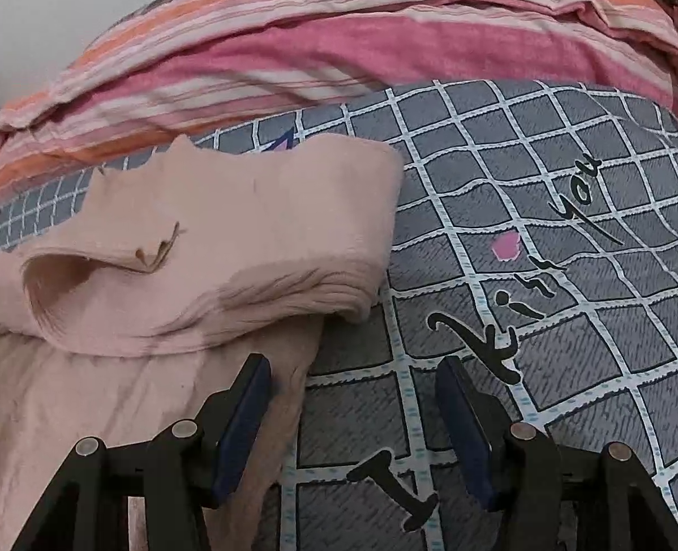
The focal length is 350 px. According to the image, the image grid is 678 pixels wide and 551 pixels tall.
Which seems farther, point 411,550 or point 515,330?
point 515,330

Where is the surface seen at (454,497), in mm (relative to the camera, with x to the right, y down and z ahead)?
(32, 63, 80)

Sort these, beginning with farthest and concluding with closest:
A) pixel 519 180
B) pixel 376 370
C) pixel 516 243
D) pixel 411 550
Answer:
pixel 519 180
pixel 516 243
pixel 376 370
pixel 411 550

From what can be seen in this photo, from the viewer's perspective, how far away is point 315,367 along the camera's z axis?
0.422 feet

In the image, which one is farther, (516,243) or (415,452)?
(516,243)

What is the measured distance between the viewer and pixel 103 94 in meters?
0.323

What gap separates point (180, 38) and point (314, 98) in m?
0.171

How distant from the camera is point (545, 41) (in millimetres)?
229

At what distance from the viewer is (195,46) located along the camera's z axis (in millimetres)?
288

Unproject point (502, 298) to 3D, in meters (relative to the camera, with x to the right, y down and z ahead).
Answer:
(0.071, 0.010, 0.141)

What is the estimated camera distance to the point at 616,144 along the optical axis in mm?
188

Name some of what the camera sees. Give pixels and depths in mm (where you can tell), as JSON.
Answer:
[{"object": "pale pink knitted garment", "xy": [211, 256]}, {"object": "grey checked bedspread", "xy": [602, 285], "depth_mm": 132}]

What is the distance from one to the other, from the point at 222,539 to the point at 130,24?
1.808ft

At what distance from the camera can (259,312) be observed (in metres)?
0.127

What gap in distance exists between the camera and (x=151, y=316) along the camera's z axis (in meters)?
0.136

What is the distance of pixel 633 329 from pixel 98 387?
24.1 cm

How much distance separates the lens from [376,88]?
0.285m

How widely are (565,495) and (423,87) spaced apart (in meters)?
0.296
